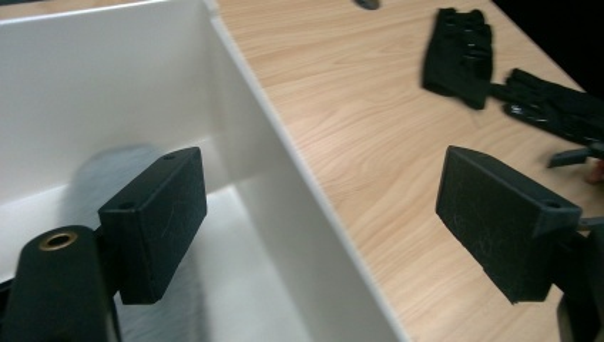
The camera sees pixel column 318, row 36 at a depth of 40.6 cm.
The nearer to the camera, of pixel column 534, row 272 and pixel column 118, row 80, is pixel column 534, row 272.
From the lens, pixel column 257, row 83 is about 34.9 cm away.
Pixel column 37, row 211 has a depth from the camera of 23.1 cm.
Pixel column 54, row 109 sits 19.5 cm from the camera.
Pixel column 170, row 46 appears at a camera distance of 20.3 cm.
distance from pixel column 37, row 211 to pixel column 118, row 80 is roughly 12.3 cm
